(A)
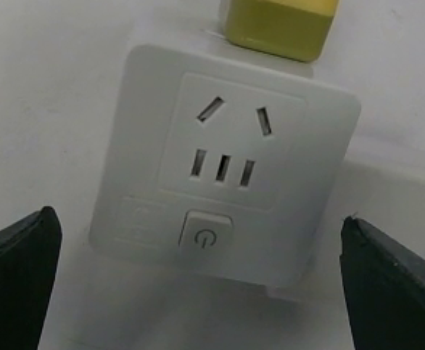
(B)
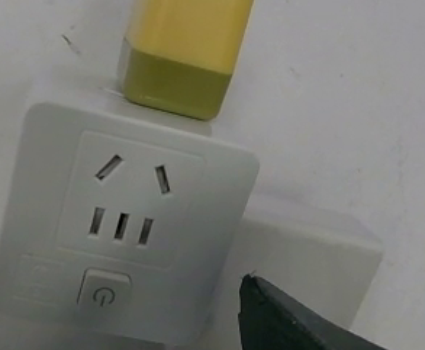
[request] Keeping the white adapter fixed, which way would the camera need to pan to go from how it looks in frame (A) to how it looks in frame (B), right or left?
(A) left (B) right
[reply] B
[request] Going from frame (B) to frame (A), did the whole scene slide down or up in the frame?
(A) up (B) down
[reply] A
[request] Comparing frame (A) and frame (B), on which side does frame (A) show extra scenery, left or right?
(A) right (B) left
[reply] B
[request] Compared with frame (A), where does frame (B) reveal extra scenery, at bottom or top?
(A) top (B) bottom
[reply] A
